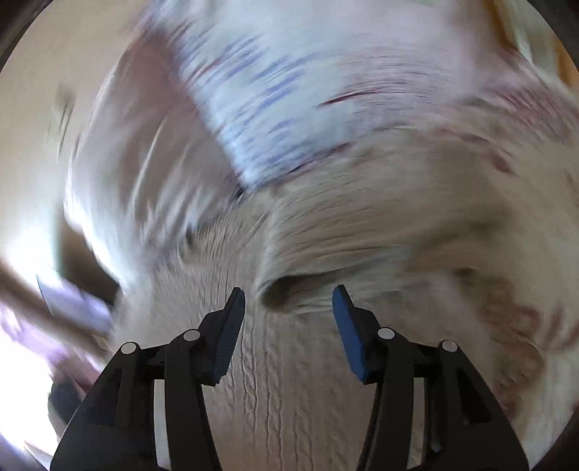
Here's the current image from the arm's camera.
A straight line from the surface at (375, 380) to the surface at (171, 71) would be 15.5 inches long.
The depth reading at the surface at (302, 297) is 6.9 inches.
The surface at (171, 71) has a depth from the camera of 9.0 inches.
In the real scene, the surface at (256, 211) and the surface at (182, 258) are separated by 7.2 inches, point to point.
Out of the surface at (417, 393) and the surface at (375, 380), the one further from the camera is the surface at (417, 393).
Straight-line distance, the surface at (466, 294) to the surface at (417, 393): 2.8 inches.
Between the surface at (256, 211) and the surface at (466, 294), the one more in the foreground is the surface at (466, 294).
